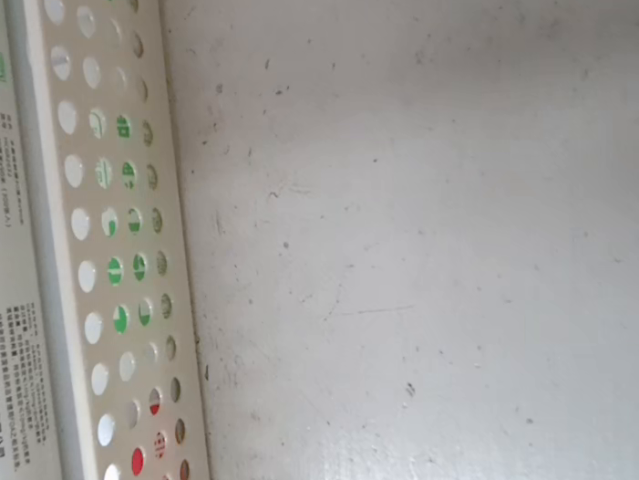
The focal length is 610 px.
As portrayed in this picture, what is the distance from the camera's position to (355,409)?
0.223 meters

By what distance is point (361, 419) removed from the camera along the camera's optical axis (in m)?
0.222

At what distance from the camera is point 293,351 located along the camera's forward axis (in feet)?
0.746

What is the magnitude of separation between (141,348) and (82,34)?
94 mm

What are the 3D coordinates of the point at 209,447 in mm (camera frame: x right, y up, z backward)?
(-44, -78, -237)

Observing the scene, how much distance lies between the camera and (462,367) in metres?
0.213

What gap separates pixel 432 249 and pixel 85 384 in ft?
0.388

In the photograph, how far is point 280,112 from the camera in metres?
0.225

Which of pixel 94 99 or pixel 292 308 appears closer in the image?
pixel 94 99

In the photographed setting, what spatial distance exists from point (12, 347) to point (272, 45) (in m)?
0.132

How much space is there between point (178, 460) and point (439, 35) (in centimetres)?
15.8

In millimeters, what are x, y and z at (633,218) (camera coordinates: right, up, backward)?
(84, 4, -201)

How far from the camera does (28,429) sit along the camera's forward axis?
6.95 inches

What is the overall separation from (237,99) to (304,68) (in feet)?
0.084

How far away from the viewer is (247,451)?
0.234 m

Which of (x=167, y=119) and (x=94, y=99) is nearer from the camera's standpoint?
(x=94, y=99)

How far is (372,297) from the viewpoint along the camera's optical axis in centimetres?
22.0

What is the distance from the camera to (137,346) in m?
0.192

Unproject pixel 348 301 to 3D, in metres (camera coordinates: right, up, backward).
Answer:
(0.008, -0.021, -0.222)

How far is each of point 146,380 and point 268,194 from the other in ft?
0.251
